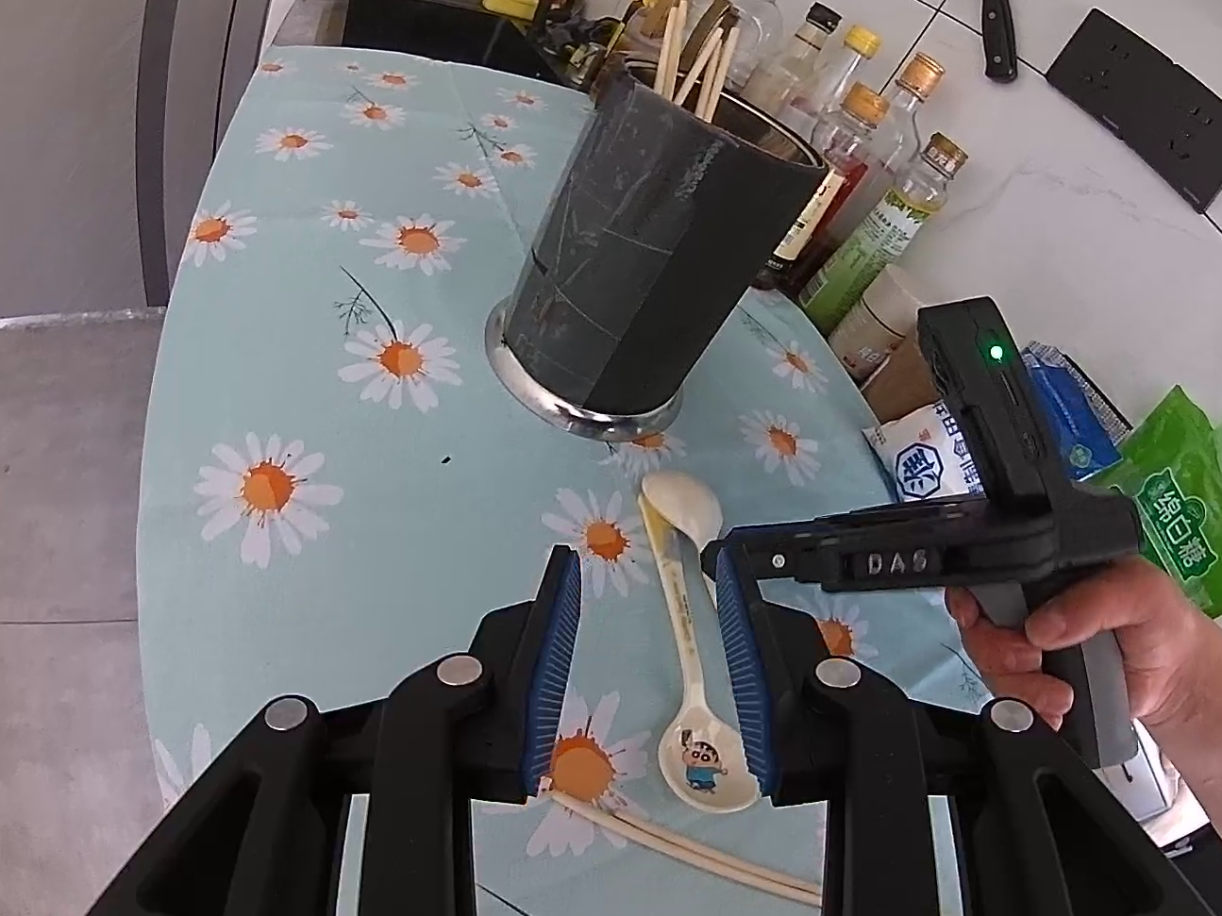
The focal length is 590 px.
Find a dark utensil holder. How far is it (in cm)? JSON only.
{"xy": [667, 210], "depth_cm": 21.7}
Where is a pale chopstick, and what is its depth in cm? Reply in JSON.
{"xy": [641, 832], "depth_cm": 17.5}
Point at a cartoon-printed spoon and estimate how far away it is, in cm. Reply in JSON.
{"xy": [704, 763], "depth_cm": 20.3}
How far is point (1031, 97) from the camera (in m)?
0.355
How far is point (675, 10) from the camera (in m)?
0.235
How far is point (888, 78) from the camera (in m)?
0.466
